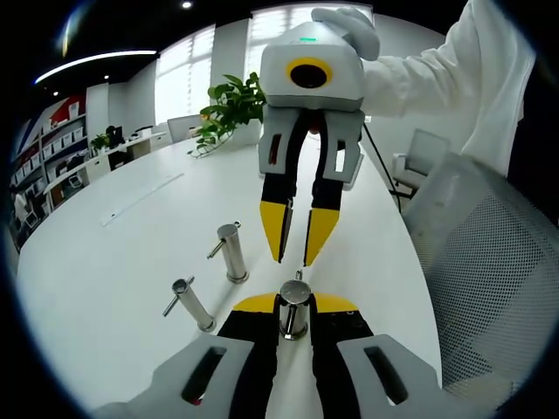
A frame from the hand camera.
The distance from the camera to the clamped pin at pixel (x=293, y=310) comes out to 0.11 m.
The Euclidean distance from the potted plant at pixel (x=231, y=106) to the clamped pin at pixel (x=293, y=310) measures 0.81 m.
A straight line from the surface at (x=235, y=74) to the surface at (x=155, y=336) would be 2.98 m long.
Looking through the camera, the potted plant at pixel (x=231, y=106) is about 0.67 m away.
